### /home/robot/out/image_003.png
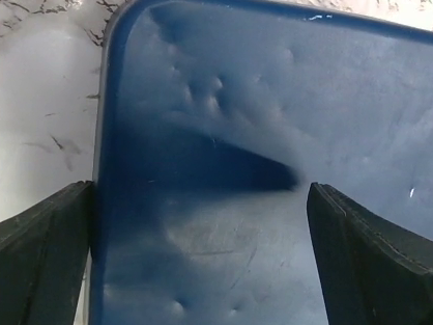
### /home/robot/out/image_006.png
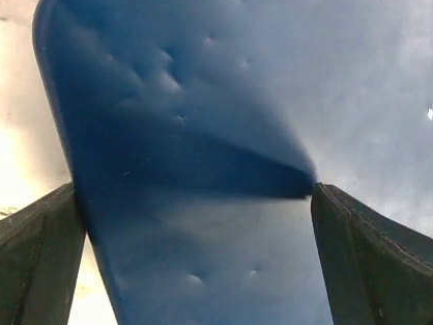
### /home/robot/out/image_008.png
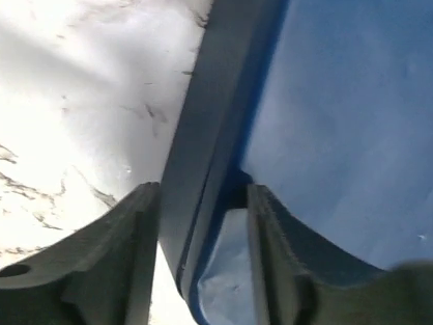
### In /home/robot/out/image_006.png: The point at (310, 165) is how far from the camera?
about 14.9 cm

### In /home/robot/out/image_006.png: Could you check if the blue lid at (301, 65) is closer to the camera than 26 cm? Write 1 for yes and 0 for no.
1

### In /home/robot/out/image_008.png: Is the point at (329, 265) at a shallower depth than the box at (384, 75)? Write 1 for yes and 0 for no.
1

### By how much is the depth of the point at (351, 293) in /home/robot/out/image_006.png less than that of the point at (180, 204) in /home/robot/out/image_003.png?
3.3 cm

